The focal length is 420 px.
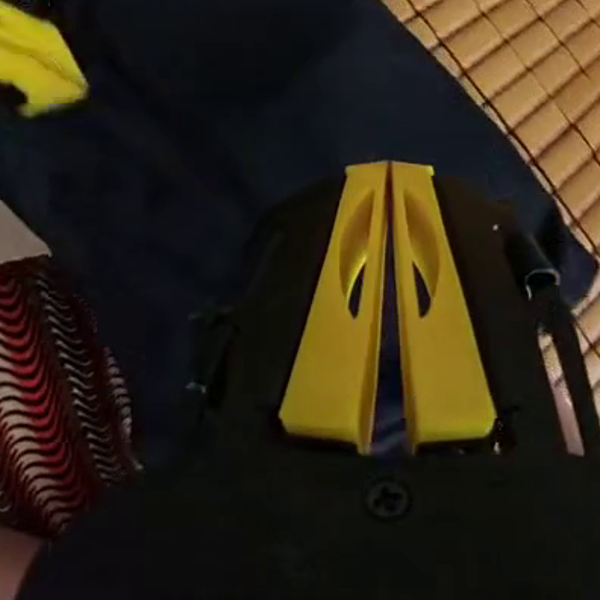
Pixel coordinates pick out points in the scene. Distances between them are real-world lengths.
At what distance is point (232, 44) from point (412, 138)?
0.128 metres

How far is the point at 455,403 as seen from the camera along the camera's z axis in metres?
0.066

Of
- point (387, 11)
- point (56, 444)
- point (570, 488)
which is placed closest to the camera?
point (570, 488)

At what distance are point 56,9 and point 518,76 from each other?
0.352 meters

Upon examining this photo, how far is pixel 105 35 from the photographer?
23.8cm

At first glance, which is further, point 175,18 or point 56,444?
point 56,444

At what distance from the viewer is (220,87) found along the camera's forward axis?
0.235m

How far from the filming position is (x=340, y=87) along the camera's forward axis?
230mm

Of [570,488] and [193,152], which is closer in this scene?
[570,488]

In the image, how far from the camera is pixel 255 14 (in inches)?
8.90

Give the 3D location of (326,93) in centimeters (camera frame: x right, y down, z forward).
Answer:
(1.3, -12.1, 23.1)

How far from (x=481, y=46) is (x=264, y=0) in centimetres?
15.4

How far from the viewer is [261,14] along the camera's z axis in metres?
0.226

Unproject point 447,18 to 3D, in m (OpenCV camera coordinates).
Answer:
(0.098, -0.190, 0.233)

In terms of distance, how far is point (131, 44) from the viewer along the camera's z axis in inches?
9.32

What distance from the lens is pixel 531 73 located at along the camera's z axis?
0.235m

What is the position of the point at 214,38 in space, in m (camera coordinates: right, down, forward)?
(-0.061, -0.157, 0.231)

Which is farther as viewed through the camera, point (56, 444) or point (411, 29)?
point (56, 444)

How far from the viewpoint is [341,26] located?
0.736ft

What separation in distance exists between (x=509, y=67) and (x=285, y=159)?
172mm

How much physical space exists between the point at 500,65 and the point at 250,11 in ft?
0.580

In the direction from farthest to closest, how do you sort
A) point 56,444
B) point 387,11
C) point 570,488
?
point 56,444
point 387,11
point 570,488

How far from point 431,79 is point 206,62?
0.470 feet
